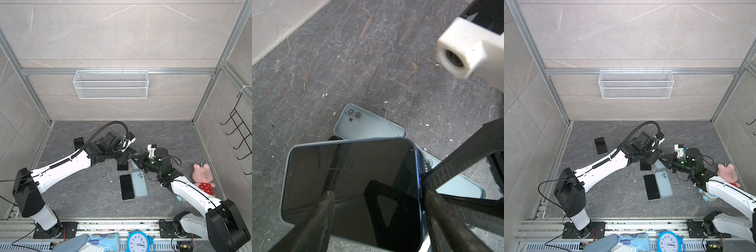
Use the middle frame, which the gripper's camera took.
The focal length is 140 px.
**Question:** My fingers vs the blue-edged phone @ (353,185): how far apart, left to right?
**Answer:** 2.1cm left

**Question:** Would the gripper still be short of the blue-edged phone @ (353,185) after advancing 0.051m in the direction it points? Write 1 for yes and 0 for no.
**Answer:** 0

